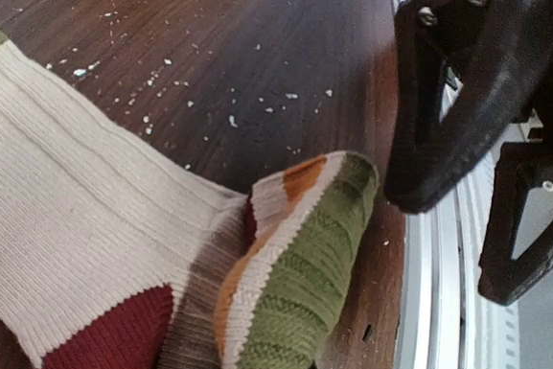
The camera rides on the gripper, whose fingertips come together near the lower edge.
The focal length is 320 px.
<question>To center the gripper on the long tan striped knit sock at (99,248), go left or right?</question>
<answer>Left</answer>
